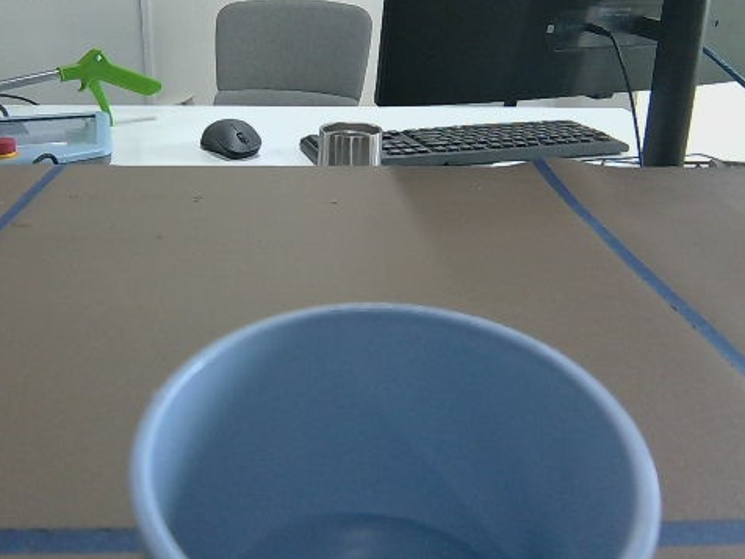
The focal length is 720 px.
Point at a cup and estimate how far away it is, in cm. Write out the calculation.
Position in the image: (348, 143)
Edges: (320, 144), (381, 144)
Apparent span = 381 − 320 = 61 px
Actual span ≈ 5.4 cm
Distance from the camera = focal length × actual span ÷ apparent span = 720 × 5.4 ÷ 61 = 63.7 cm
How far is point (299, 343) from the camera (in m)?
0.178
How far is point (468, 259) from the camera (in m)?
0.435
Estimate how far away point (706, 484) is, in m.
0.255
